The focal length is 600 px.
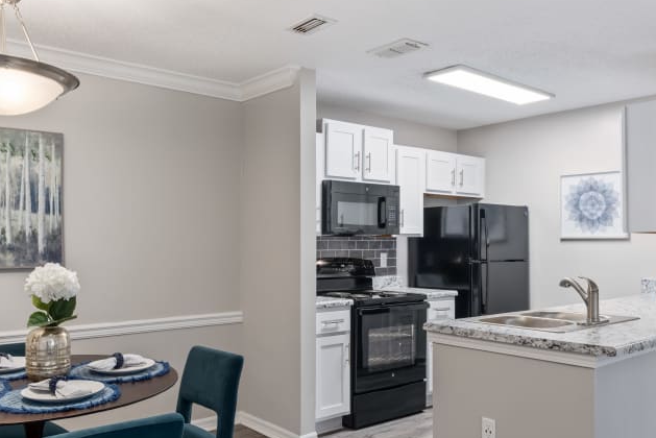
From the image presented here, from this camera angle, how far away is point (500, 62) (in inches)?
154

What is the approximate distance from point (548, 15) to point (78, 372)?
2.79 meters

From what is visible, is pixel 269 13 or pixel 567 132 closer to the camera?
pixel 269 13

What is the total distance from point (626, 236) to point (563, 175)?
0.76 metres

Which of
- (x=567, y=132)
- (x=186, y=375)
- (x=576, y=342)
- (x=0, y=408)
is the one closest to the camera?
(x=0, y=408)

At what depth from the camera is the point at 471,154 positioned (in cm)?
613

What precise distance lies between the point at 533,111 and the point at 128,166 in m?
3.47

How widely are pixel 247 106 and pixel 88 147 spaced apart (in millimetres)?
1221

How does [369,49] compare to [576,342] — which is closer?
[576,342]

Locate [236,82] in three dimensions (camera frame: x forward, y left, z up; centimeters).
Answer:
(430, 66, 97)

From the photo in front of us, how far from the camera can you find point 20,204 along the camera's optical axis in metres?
3.38

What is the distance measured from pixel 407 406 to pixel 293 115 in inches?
91.8

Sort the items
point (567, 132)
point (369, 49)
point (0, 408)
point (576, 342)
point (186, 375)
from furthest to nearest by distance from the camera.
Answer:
point (567, 132), point (369, 49), point (186, 375), point (576, 342), point (0, 408)

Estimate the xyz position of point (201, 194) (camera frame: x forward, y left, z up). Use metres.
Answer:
(4.20, 0.90, 0.17)

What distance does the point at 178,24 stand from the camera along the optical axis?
315 cm

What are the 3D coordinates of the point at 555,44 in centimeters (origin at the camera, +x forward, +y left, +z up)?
(357, -131, 100)

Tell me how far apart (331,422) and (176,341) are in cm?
124

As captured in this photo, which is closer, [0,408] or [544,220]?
[0,408]

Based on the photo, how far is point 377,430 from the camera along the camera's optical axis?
4.19 meters

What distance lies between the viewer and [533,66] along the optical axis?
3998 mm

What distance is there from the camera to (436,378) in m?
2.96

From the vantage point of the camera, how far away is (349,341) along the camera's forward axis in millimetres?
4202

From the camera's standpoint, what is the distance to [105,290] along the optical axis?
370cm
